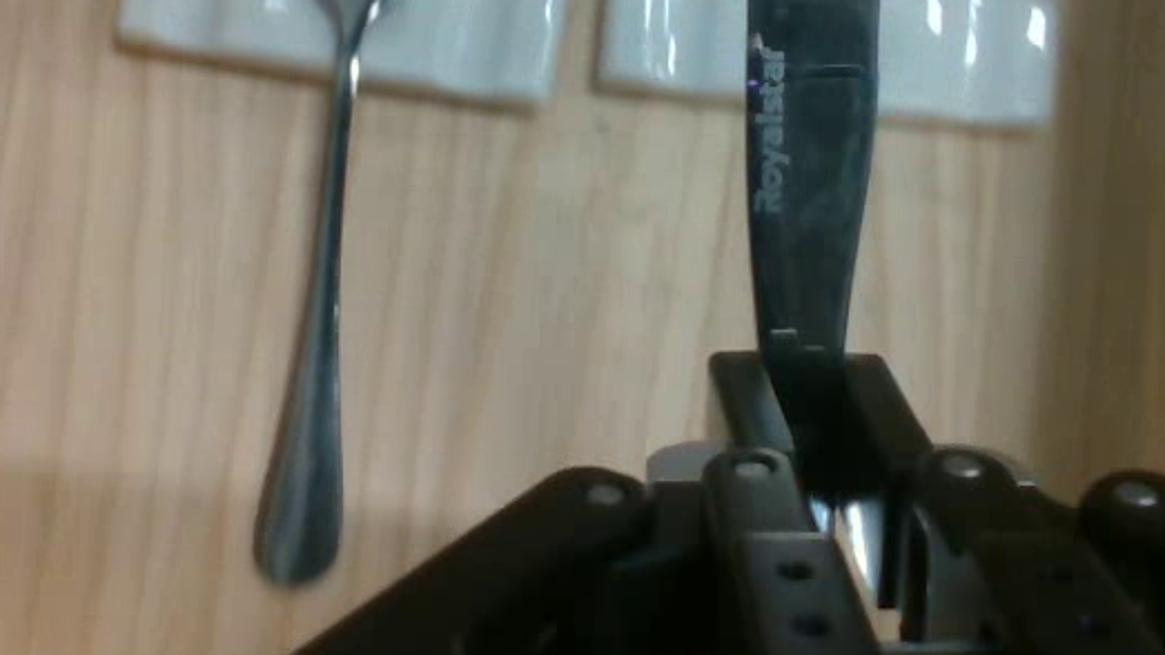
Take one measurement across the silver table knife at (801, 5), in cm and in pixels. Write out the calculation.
True span ≈ 1.7 cm
Endpoints: (747, 5), (878, 5)
Span in the image = 878 − 747 = 131 px
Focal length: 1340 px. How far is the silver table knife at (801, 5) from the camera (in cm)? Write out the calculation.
Depth = focal length × true span ÷ span in the image = 1340 × 1.7 ÷ 131 = 17.4 cm
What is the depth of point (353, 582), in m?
0.343
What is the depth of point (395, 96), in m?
0.358
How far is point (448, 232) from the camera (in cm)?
35.4
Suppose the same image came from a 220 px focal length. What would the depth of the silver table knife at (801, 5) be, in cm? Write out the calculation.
Depth = focal length × true span ÷ span in the image = 220 × 1.7 ÷ 131 = 2.9 cm
